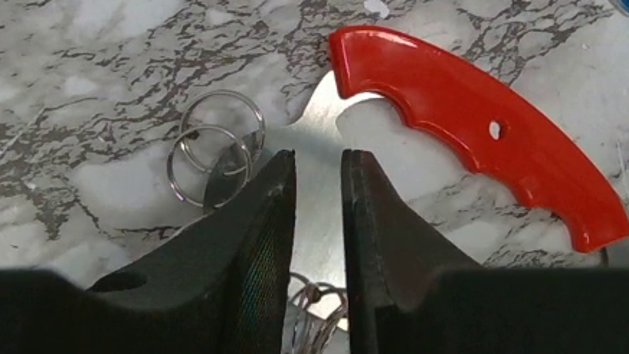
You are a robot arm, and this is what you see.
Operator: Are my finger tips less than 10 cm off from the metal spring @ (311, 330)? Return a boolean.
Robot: True
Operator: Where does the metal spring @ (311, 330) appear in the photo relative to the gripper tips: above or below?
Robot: Below
